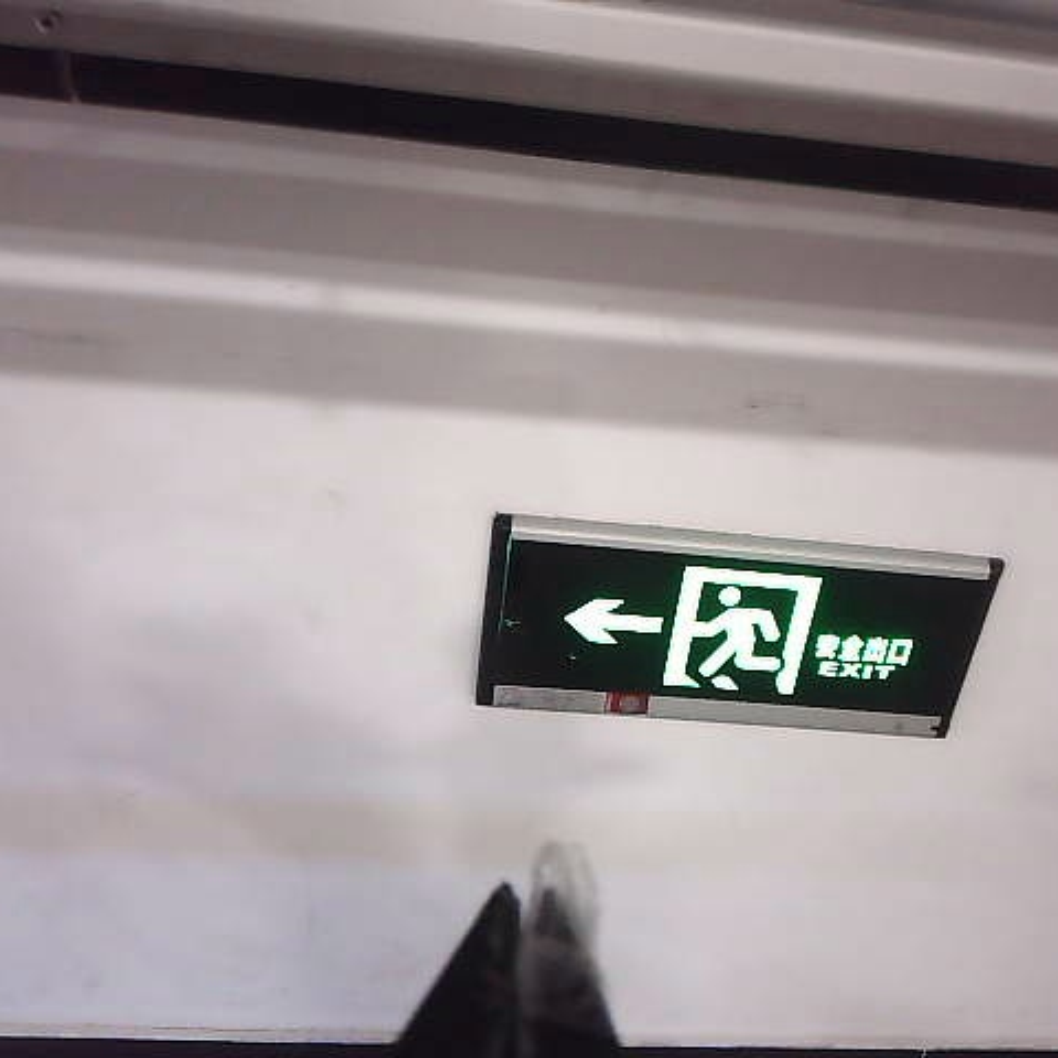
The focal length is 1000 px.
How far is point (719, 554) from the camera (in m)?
0.60
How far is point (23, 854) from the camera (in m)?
0.67
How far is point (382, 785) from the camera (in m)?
0.67
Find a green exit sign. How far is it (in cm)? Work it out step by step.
Location: (609, 618)
Opposite edges: (486, 608), (973, 652)
Size in the image = sqrt((973 - 486)**2 + (652 - 608)**2) = 489 px
Actual size ~ 30.9 cm
Depth = focal length * actual size / size in the image = 1000 * 30.9 / 489 = 63.2 cm
